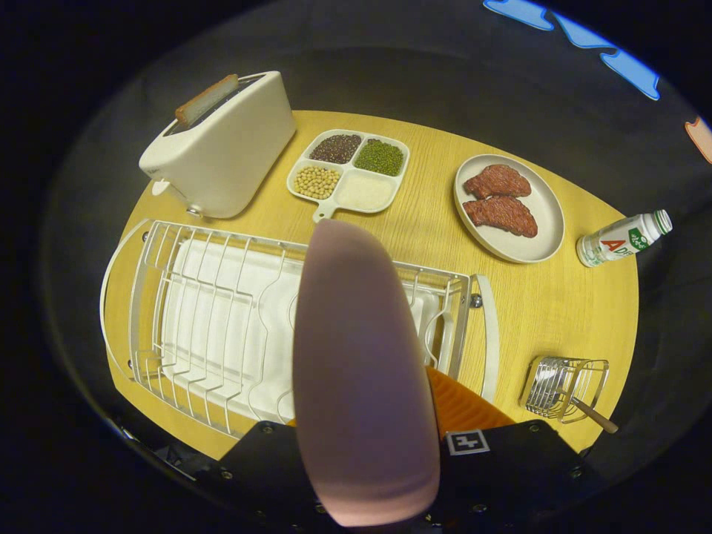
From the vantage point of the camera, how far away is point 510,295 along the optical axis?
0.279 meters

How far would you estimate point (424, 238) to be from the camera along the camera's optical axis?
12.12 inches

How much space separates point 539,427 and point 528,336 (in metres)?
0.275

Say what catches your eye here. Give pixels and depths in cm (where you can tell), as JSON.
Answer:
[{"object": "basket", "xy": [563, 386]}, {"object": "dish rack", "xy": [219, 319], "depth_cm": 27.6}, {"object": "spoon", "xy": [592, 414]}]

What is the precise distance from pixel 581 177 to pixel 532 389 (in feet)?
1.840

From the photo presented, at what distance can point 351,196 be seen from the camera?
319 mm

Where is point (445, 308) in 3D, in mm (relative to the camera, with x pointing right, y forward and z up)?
(104, 268, -57)

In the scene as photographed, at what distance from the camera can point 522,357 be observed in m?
0.250

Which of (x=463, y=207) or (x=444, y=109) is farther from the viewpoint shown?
(x=444, y=109)

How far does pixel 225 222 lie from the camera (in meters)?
0.324

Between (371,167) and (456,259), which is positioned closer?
(456,259)

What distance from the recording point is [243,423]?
23.0cm

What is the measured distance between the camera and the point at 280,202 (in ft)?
1.086

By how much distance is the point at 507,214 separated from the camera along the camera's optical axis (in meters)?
0.296

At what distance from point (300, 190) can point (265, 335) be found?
0.222m

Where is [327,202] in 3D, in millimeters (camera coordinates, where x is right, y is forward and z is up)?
(-40, 312, 98)

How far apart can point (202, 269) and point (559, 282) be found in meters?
0.533

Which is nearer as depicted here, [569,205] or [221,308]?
[221,308]
